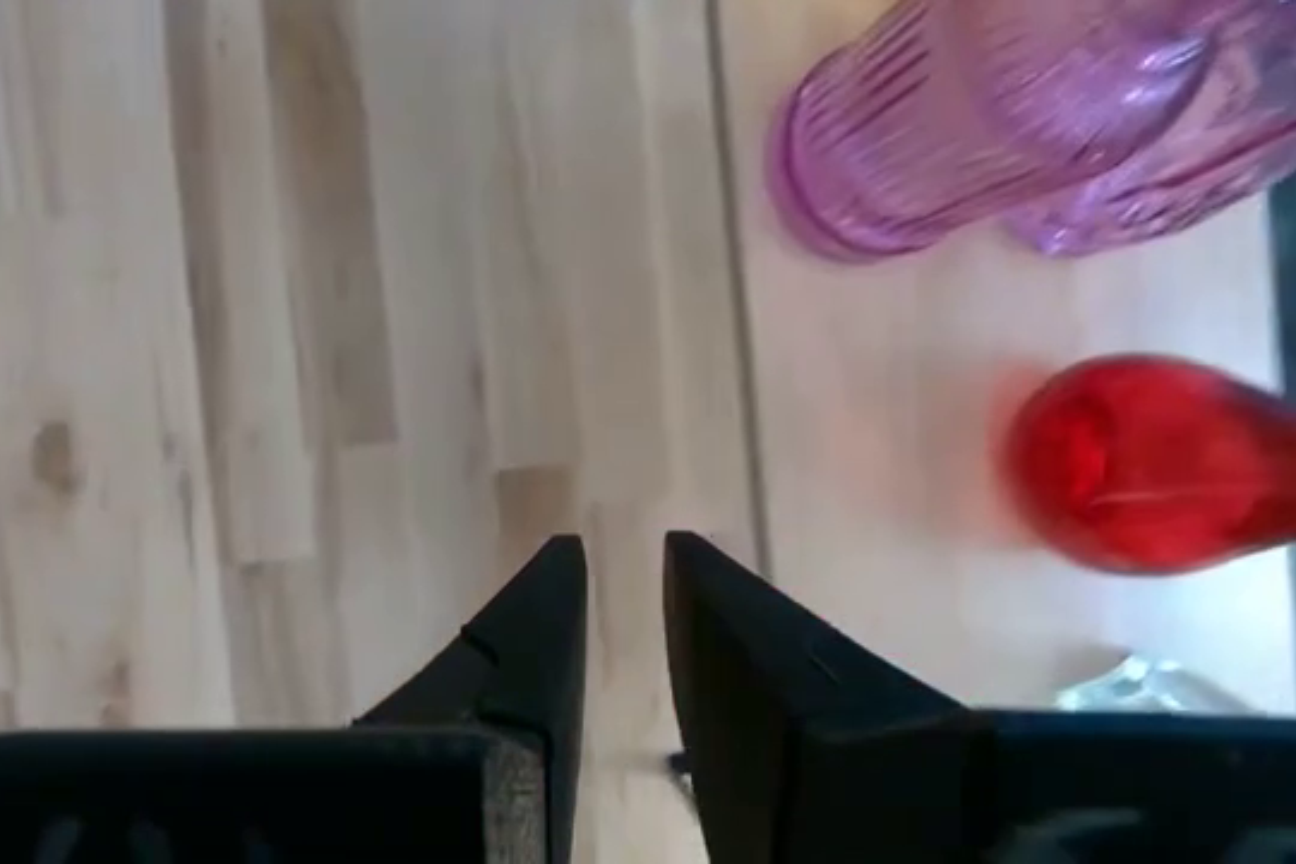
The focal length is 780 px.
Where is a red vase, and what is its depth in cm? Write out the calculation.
Location: (1153, 445)
Endpoints: (1155, 356), (1155, 574)
Size in pixels = 574 - 356 = 218 px
True size ≈ 6.5 cm
Depth = focal length · true size / size in pixels = 780 · 6.5 / 218 = 23.3 cm
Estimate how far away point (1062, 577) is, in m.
0.263
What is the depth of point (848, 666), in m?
0.067
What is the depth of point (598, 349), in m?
0.387
